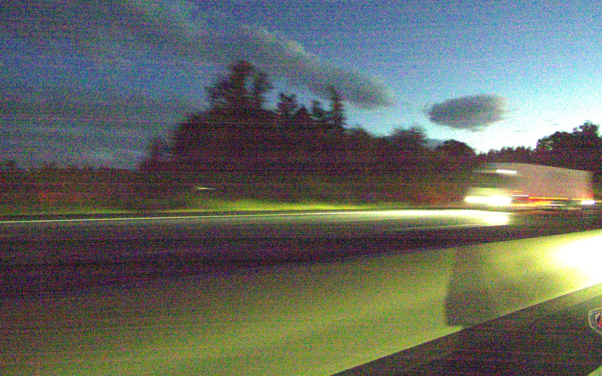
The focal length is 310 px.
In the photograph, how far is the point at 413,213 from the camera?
2159cm

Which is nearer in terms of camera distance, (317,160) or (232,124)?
(317,160)

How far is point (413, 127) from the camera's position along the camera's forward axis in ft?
223

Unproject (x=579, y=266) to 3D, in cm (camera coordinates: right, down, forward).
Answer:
(474, 128, 529)

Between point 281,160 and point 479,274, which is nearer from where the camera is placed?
point 479,274

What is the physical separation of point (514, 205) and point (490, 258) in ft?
91.1

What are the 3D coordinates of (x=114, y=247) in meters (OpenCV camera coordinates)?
(-4.72, 1.45, 7.95)

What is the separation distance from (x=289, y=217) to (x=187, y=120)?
118 feet

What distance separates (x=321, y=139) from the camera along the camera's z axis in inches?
2105

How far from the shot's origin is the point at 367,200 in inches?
1237

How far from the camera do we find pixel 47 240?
8795 mm

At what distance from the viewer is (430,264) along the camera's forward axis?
3.41 m

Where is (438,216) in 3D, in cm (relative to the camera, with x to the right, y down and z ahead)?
(882, 174, 1995)

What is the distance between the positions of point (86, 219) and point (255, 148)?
34186mm

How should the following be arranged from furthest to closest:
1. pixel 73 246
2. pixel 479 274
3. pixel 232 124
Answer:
pixel 232 124 > pixel 73 246 > pixel 479 274

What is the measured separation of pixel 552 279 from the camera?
183 inches

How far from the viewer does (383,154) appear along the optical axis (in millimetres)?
58888

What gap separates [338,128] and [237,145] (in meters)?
31.0

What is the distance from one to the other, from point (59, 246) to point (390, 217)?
15.3 m

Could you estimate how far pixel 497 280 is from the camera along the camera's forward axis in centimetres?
399

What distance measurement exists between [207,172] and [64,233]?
2290 cm

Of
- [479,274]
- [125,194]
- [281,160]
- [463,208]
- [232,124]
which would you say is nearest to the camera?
[479,274]

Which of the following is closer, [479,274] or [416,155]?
[479,274]
